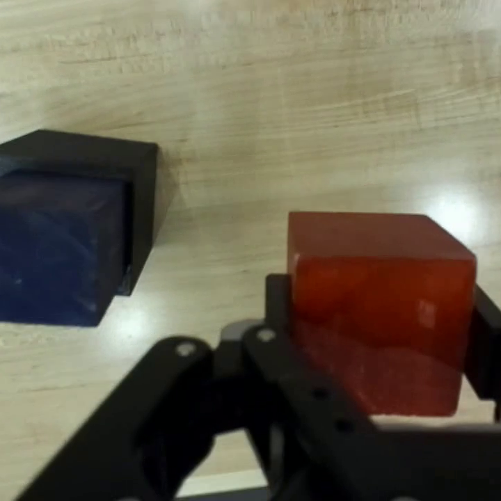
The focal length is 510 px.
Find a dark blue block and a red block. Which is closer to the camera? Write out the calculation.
Dark blue block: at (35, 250), depth ≈ 18.9 cm
Red block: at (382, 306), depth ≈ 14.1 cm
Comparison: 14.1 < 18.9
Closer to the camera: red block
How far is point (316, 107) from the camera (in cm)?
29.1
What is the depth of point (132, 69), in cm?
27.9
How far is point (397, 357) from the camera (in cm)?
14.5
